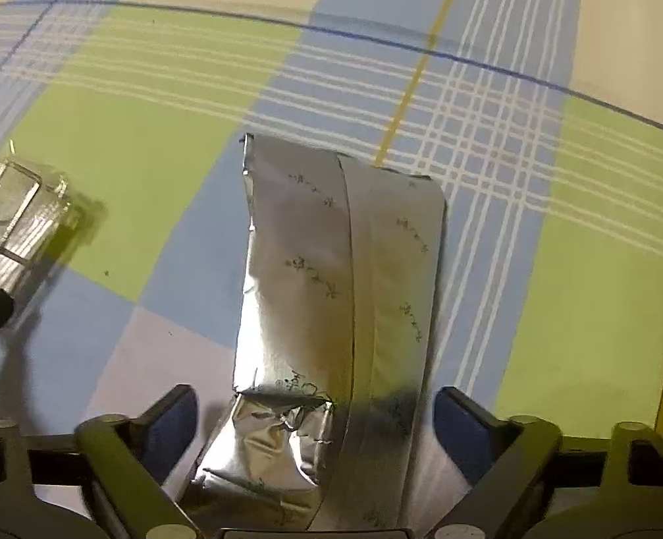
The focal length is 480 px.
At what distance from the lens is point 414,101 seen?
0.219m

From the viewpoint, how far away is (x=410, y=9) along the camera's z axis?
243 mm

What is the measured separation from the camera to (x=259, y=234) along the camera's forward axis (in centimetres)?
11.7

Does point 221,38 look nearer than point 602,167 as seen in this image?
No

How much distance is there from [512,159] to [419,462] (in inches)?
5.19

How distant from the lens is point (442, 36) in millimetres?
233

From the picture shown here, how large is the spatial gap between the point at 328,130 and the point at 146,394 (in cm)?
13.6

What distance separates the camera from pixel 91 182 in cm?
21.9

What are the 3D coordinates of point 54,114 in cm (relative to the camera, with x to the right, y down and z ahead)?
(-15.9, -9.1, 24.4)

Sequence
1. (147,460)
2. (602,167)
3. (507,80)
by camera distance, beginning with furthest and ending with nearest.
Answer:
1. (507,80)
2. (602,167)
3. (147,460)

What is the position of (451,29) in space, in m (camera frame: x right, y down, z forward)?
(0.064, -0.127, 0.235)

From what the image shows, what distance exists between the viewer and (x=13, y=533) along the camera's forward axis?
0.158ft

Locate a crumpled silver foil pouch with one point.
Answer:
[342, 296]

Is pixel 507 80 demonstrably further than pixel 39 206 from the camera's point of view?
Yes

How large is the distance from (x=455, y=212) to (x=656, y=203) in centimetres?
9.8

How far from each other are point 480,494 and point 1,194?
220 mm

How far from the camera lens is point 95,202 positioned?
0.214 metres

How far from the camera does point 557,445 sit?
3.24 inches
